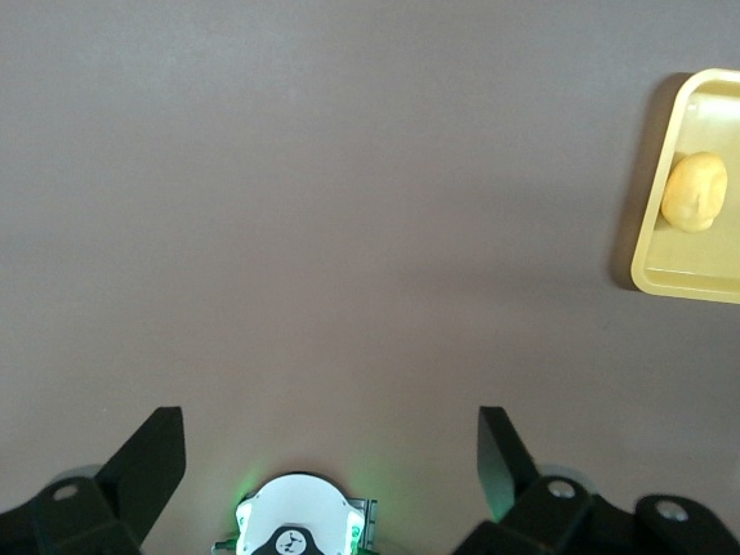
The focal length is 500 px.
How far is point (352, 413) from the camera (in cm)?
67.8
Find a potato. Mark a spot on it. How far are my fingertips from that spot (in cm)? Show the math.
Where the fingertips would meet: at (332, 440), depth ≈ 16.4 cm
Potato: at (695, 189), depth ≈ 55.7 cm
Ahead = object depth − fingertip depth = 55.7 − 16.4 = 39.3 cm
Right of the fingertips ≈ 38.4 cm
Down from the fingertips ≈ -13.2 cm
Straight-line distance = √(ahead² + right² + down²) = √(39.3² + 38.4² + (-13.2)²) = 56.5 cm
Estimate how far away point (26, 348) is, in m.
0.673
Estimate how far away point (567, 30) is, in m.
0.551
